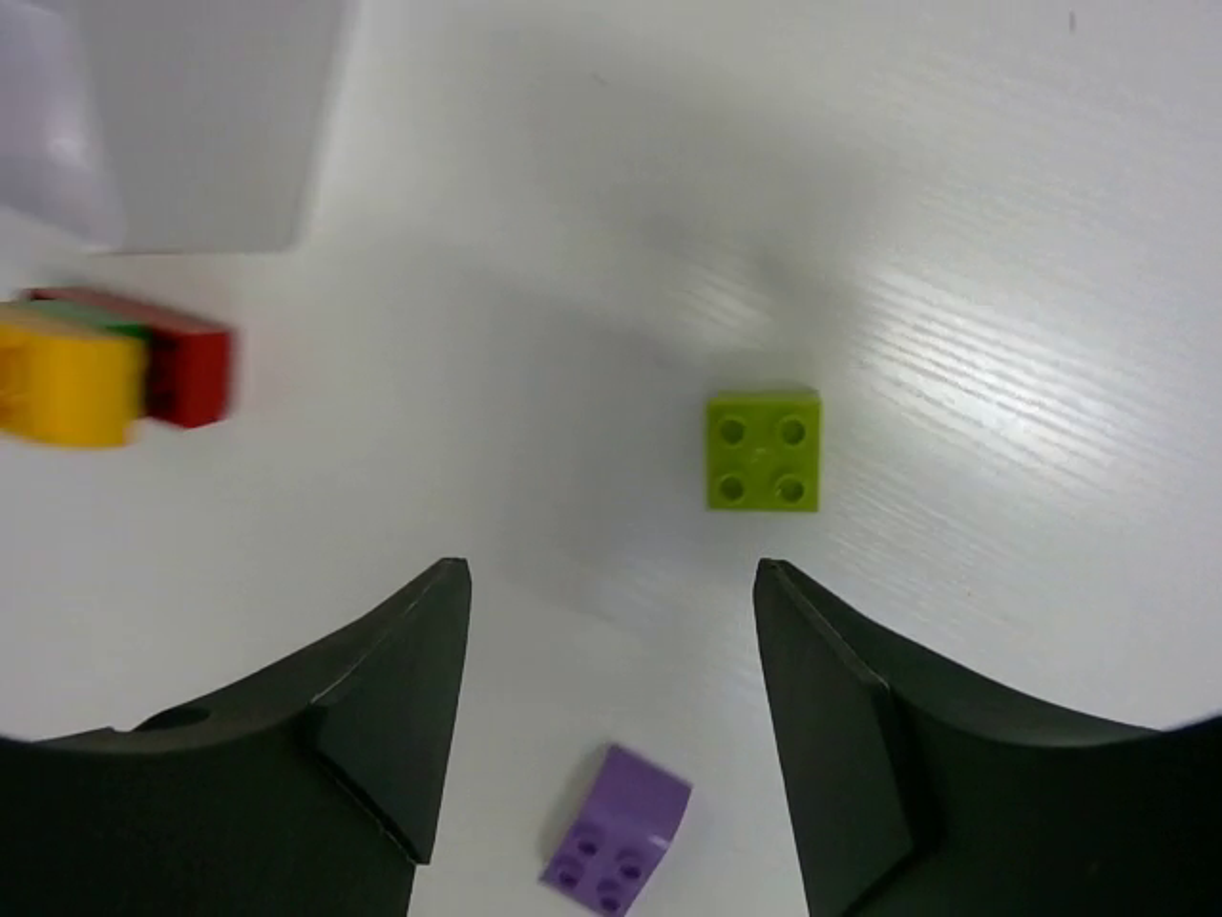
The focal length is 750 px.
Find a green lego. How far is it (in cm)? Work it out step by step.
Position in the image: (760, 438)
Endpoints: (763, 392), (763, 509)
Size in the image = 509 - 392 = 117 px
True size ~ 3.2 cm
Depth = focal length * true size / size in the image = 750 * 3.2 / 117 = 20.5 cm
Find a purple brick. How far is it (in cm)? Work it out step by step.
Position in the image: (617, 841)
Endpoints: (579, 814), (661, 857)
Size in the image = sqrt((661 - 579)**2 + (857 - 814)**2) = 93 px
True size ~ 3.0 cm
Depth = focal length * true size / size in the image = 750 * 3.0 / 93 = 24.2 cm
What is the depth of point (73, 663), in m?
0.302
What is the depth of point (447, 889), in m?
0.291
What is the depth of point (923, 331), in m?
0.205
